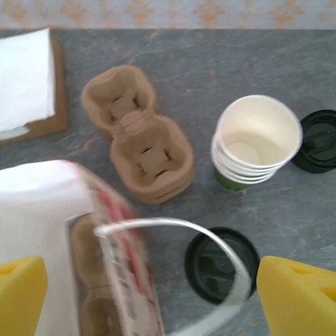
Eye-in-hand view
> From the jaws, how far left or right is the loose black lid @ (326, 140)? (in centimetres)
It's 27.0 centimetres to the right.
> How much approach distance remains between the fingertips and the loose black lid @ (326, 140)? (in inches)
Roughly 12.8 inches.
